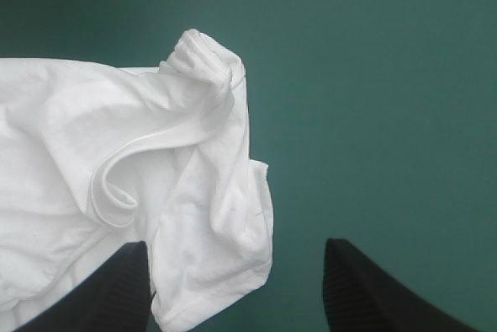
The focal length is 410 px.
side shift to align with the rumpled sleeve at 210,231 = 1.5 centimeters to the left
depth of the rumpled sleeve at 210,231 = 32.5 centimeters
